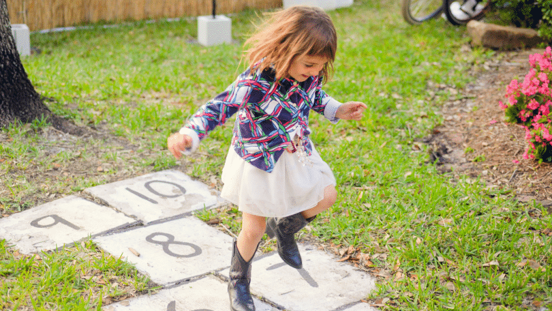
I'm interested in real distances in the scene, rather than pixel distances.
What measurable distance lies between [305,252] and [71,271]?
1.32 metres

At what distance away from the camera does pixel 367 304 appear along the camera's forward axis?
2.53 metres

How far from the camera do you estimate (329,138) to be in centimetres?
456

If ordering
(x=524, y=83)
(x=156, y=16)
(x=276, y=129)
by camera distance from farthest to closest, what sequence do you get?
(x=156, y=16) > (x=524, y=83) > (x=276, y=129)

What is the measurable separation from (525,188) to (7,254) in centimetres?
337

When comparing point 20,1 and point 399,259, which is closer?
point 399,259

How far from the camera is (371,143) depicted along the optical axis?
439cm

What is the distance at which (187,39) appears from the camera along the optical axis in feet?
25.6

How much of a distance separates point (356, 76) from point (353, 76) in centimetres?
4

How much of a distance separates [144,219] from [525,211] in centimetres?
252

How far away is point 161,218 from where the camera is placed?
10.6ft

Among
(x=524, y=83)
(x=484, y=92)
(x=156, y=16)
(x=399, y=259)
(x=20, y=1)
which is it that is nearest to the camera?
(x=399, y=259)

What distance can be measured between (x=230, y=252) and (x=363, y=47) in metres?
4.91

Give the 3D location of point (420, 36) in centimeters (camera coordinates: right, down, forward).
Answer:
(215, -177, 729)

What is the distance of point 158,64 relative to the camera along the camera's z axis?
6.47 metres

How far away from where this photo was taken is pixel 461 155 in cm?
419

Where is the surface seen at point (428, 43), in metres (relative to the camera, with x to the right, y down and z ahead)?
(2.18, -1.60, 6.99)

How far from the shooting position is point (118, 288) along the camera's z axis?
2.52 m

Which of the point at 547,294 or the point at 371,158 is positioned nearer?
the point at 547,294

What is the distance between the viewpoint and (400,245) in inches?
118

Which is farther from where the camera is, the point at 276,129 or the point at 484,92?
the point at 484,92

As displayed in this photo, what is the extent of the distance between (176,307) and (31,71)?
4.29 m

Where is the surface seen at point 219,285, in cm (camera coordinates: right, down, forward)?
(-30, 70, 262)
